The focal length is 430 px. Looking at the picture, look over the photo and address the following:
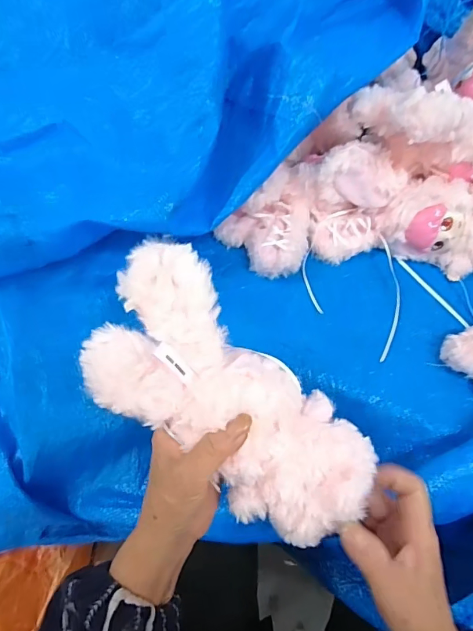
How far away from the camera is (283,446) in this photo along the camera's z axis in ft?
0.91

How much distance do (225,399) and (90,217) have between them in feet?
0.77

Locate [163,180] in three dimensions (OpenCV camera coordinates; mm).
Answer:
(-68, -118, 424)

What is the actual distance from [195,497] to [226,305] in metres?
0.22

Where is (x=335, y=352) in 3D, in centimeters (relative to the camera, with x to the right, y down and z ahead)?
(9.6, 4.1, 42.0)

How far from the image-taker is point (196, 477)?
0.27 meters

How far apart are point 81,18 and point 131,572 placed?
561 millimetres

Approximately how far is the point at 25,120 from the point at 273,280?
28.3 cm

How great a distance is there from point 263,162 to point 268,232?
0.07 metres

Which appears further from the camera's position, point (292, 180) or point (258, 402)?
point (292, 180)

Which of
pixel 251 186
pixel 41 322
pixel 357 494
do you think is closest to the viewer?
pixel 357 494

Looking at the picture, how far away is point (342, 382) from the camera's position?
0.40 meters

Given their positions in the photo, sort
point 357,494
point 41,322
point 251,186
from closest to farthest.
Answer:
point 357,494, point 41,322, point 251,186

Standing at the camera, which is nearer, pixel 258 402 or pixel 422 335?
pixel 258 402

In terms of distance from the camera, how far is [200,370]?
0.29 m

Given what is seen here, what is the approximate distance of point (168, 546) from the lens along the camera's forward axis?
0.27 m

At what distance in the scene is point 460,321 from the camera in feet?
1.51

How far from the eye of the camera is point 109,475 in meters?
0.41

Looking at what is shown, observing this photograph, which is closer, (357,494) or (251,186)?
(357,494)

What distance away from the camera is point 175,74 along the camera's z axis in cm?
43.2

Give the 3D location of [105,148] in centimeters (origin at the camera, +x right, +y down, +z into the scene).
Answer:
(-12.5, -14.9, 43.9)

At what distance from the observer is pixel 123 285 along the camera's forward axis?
298mm

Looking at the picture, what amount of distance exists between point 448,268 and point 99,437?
412mm
